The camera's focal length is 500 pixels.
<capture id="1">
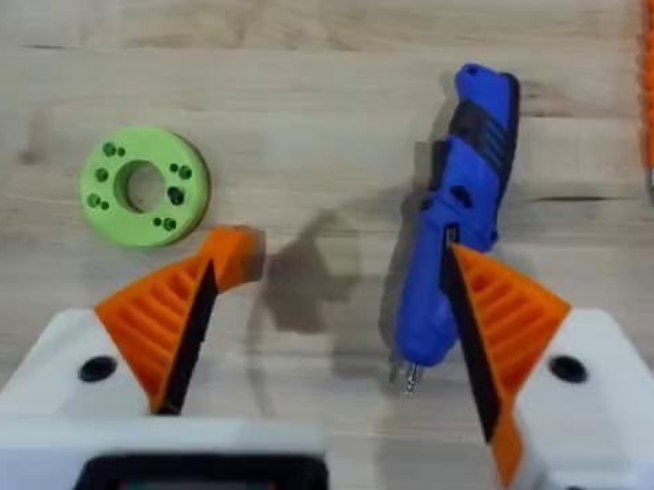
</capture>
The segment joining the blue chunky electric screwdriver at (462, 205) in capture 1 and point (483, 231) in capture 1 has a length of 0.9 inches.
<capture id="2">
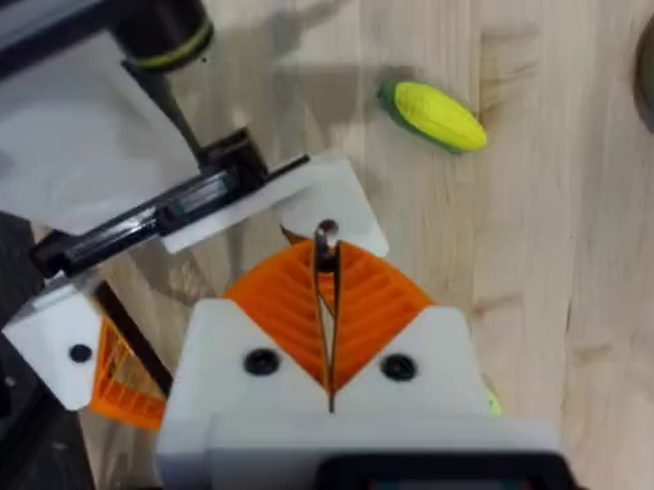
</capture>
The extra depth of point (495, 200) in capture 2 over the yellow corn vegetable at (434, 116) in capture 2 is 2.2 inches.
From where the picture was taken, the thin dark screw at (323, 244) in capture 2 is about 7.5 inches away.
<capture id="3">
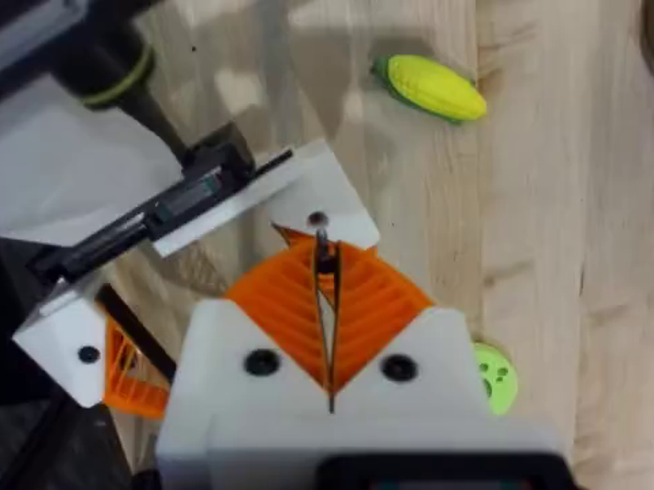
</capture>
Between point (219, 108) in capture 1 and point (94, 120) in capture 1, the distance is 3.8 inches.
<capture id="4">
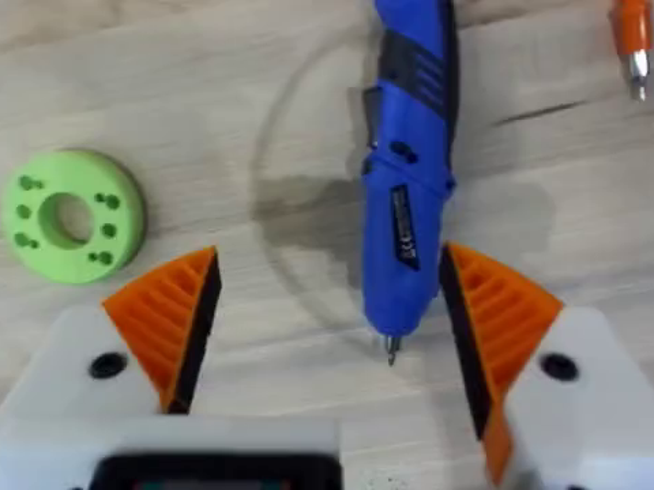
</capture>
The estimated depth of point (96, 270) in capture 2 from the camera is 9.5 inches.
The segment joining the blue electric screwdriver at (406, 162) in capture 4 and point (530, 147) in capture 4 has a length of 3.6 inches.
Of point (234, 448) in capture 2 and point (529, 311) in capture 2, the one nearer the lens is point (234, 448) in capture 2.
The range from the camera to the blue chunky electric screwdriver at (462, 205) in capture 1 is 12.9 inches.
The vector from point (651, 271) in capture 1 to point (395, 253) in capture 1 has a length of 7.2 inches.
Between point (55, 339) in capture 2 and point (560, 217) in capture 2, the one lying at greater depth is point (560, 217) in capture 2.
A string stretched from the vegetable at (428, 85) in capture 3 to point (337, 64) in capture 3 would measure 2.8 inches.
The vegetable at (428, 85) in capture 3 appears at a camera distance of 13.9 inches.
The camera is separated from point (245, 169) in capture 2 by 7.9 inches.
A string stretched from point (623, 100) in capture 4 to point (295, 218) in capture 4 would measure 8.5 inches.
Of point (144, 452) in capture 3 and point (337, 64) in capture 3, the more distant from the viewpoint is point (144, 452) in capture 3.
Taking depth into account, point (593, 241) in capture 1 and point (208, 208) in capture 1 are 11.1 inches apart.
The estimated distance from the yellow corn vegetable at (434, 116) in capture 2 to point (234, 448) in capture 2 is 12.1 inches.
